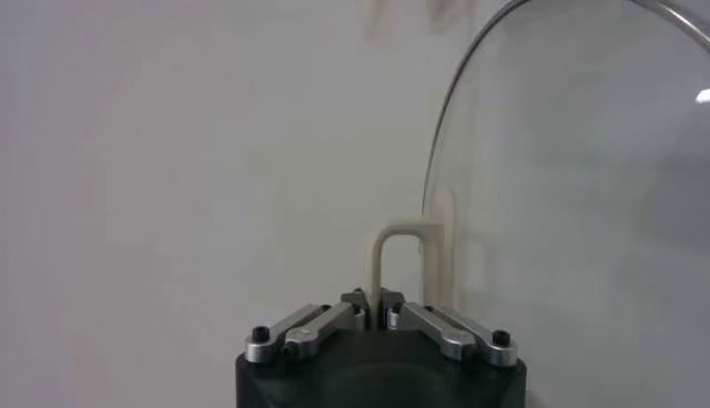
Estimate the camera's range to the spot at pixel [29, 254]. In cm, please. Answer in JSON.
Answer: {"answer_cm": 56.8}
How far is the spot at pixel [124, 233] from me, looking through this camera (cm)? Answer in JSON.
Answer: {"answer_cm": 54.7}
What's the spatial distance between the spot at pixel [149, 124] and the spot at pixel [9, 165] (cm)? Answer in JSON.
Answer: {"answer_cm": 24.7}
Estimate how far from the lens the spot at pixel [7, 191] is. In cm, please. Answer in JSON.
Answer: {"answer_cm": 56.4}
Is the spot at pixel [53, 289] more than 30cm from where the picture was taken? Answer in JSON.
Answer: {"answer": true}
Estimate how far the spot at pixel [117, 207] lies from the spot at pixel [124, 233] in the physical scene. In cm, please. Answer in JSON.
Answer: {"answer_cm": 4.0}
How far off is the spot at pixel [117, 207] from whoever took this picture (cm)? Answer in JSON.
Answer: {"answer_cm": 54.4}
